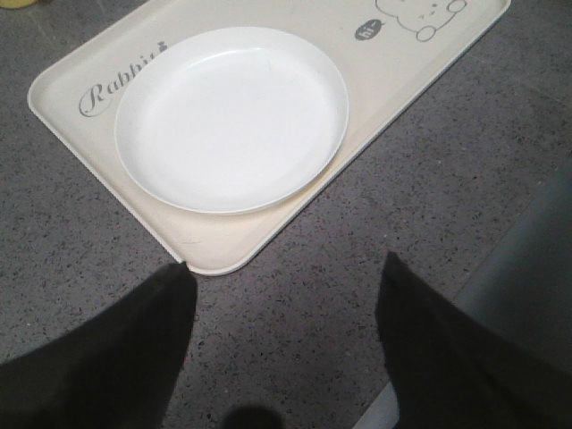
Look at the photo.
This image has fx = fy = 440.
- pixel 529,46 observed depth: 38cm.
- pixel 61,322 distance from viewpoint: 29cm.
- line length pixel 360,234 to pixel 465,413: 23cm.
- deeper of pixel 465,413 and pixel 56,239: Pixel 56,239.
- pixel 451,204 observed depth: 31cm.
